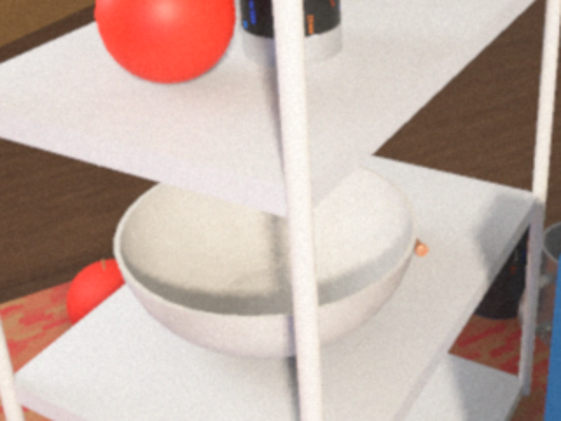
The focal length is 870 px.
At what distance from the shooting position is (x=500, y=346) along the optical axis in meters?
0.82

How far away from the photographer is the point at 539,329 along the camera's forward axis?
2.598 ft

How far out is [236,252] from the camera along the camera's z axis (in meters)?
0.60

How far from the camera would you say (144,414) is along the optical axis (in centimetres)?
49.5

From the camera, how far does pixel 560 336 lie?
43.1 cm

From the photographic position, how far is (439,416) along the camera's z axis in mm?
730

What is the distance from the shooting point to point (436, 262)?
59.7 cm
